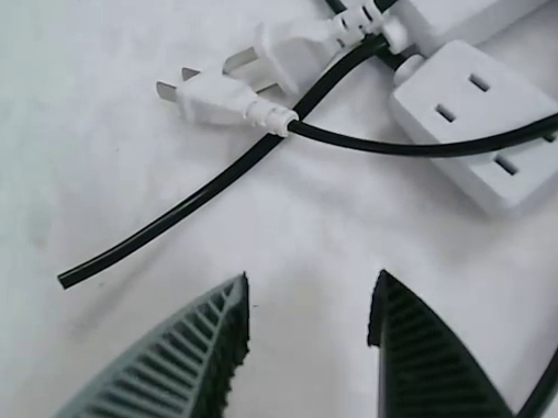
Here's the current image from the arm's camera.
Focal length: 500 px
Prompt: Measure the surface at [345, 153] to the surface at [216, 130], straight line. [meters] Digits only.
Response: 0.043

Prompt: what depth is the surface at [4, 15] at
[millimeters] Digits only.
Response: 188

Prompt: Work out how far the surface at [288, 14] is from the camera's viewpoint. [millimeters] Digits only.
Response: 160

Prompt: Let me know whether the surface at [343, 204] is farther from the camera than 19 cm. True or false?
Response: False.

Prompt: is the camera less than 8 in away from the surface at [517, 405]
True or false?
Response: True.

